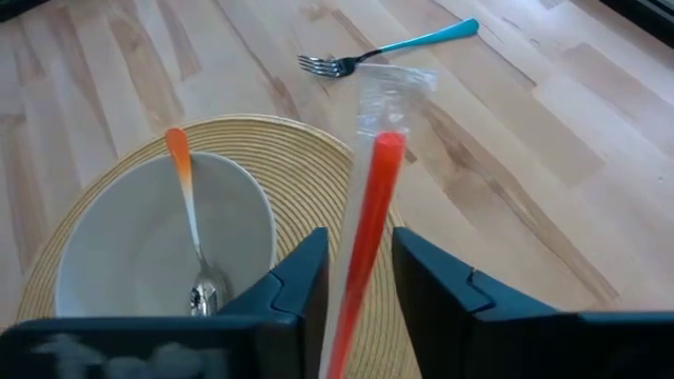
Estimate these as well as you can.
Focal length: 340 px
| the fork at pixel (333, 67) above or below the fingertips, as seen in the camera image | above |
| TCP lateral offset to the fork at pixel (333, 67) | left 1.4 cm |
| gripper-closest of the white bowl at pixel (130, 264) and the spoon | the spoon |
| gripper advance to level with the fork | 30.2 cm |
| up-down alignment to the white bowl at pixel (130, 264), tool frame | down 11.2 cm |
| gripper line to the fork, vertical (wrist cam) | up 4.6 cm |
